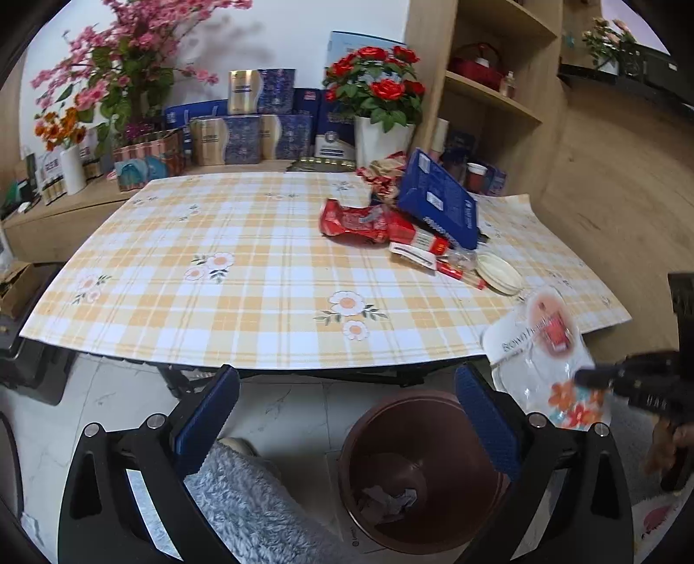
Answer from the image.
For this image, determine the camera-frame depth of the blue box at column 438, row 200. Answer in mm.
365 millimeters
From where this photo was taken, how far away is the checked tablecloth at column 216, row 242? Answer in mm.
351 millimeters
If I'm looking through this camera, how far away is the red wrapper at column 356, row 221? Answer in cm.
38.5 centimeters
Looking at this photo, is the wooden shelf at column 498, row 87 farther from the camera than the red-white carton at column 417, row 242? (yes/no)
yes
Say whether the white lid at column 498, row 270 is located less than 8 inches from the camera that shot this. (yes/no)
no
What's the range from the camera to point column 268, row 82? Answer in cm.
62.6 centimeters
